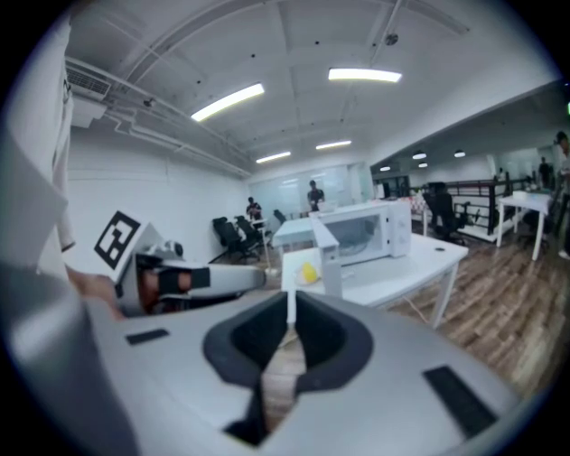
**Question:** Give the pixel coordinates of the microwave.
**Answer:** (x=368, y=235)

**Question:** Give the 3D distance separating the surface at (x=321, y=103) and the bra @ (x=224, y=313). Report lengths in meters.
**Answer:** No bra in view, so I can't say.

